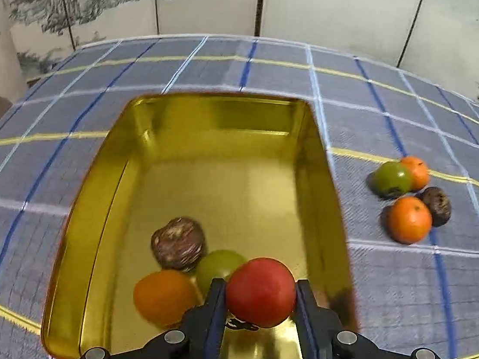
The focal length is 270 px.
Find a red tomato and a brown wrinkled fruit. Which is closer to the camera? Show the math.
Red tomato: pixel (261, 290), depth ≈ 9.9 cm
Brown wrinkled fruit: pixel (177, 245), depth ≈ 16.6 cm
Comparison: 9.9 < 16.6
Closer to the camera: red tomato
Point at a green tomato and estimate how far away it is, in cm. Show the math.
Position in the image: (220, 263)
Edge pixels: (196, 282), (236, 253)
Size in the image = sqrt((236 - 196)^2 + (282 - 253)^2) = 49 px
Actual size ≈ 3.0 cm
Distance = focal length * actual size / size in the image = 270 * 3.0 / 49 = 16.5 cm
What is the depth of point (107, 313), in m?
0.15
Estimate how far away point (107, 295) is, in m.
0.16
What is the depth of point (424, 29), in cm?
56.7
